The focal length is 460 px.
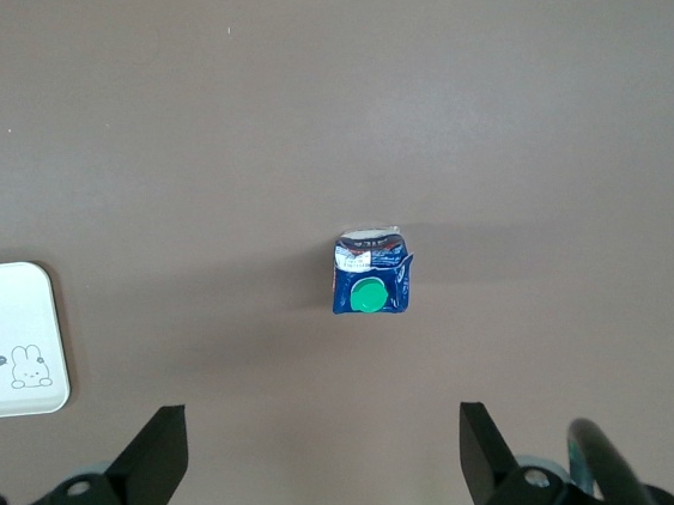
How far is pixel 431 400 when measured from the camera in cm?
65.0

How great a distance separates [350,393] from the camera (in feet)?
2.153

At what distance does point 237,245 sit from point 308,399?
23.8 centimetres

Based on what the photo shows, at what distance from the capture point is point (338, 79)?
590mm

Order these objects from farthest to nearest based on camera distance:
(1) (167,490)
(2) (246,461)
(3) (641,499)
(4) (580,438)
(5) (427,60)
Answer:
(2) (246,461)
(5) (427,60)
(4) (580,438)
(1) (167,490)
(3) (641,499)

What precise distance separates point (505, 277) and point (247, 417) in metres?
0.413

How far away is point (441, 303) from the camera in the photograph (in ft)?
2.057

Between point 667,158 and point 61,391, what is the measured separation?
886mm

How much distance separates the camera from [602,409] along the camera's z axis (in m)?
0.635

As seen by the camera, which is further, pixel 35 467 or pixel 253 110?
pixel 35 467

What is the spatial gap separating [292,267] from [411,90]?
0.280 meters

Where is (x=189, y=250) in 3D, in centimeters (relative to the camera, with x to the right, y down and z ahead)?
(-20.0, -0.3, 63.9)

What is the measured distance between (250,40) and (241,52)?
19 mm

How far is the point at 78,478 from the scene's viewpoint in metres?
0.113

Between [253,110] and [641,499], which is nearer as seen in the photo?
[641,499]

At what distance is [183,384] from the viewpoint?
671mm

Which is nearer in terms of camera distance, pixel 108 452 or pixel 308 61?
pixel 308 61

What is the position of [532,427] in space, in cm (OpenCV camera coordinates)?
(27.6, 24.8, 64.6)

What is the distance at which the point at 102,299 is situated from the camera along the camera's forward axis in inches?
25.92

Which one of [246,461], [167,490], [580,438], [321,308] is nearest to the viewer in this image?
[167,490]

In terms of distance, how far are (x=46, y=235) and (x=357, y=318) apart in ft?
1.459

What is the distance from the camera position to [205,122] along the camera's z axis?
611 millimetres

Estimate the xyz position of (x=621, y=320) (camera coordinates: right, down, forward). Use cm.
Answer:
(38.7, 9.2, 61.3)
